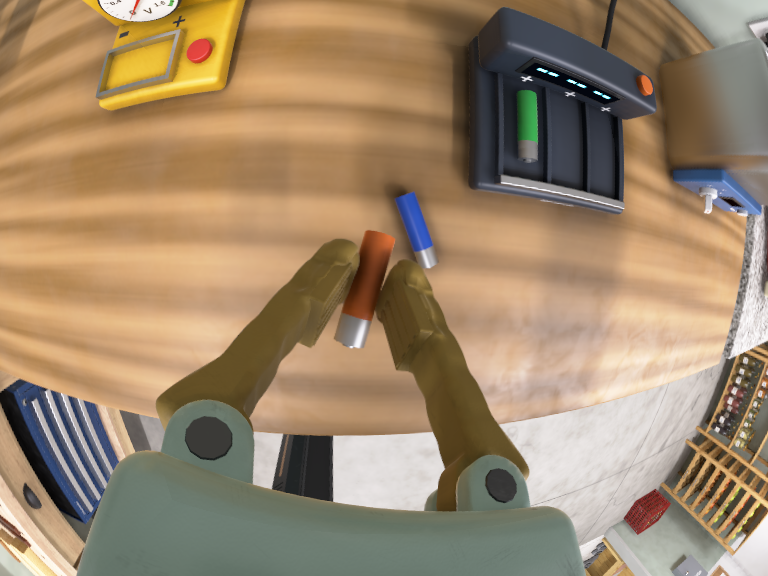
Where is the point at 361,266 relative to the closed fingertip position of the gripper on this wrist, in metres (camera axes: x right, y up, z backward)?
(-0.003, 0.005, 0.005)

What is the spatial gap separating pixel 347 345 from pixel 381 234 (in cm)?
4.9

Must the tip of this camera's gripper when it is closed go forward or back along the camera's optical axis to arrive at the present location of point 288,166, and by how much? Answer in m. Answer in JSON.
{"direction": "forward", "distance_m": 0.053}

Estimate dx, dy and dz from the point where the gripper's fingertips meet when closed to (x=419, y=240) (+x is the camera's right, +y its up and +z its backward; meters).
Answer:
(0.029, 0.026, -0.062)

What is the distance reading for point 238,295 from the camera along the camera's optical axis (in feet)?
0.665

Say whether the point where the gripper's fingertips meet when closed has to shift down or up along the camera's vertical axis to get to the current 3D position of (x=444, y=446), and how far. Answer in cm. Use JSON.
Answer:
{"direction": "down", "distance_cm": 5.1}

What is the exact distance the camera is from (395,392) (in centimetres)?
23.5

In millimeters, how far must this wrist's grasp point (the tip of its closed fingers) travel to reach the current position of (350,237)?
76

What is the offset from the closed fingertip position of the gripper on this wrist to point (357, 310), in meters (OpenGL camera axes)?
(-0.004, -0.013, 0.007)

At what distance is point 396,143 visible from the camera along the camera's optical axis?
0.636 ft

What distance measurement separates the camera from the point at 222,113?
0.172 metres

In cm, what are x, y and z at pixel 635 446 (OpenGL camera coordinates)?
(194.3, -122.5, -165.2)

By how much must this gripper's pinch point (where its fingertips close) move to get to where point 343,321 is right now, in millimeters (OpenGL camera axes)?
(-10, -18, 6)

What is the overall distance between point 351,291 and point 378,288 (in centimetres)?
1.1

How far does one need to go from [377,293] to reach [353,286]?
0.035 feet

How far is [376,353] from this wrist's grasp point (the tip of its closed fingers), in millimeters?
104

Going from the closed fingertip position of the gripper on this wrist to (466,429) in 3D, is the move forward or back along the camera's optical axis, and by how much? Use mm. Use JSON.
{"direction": "back", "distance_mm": 59}

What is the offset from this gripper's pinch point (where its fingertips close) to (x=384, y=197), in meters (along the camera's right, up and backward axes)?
(0.007, 0.055, -0.066)

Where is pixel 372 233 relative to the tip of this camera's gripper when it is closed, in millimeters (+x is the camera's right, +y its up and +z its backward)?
(2, 19, 5)

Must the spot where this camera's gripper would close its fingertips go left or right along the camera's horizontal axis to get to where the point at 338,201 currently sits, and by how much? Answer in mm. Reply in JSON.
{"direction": "left", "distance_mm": 23}
